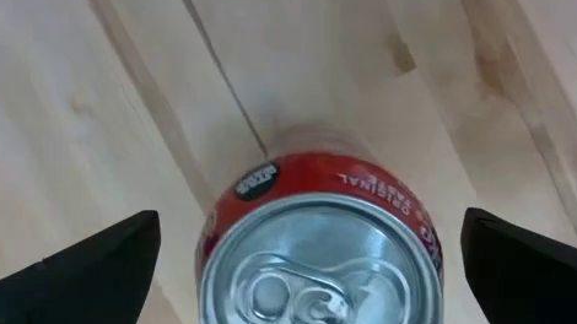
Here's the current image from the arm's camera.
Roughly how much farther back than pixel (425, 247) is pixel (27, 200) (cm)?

13.1 centimeters.

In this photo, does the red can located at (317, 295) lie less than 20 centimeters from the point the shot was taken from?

Yes.

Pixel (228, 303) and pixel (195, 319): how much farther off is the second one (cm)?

13.7 centimeters.

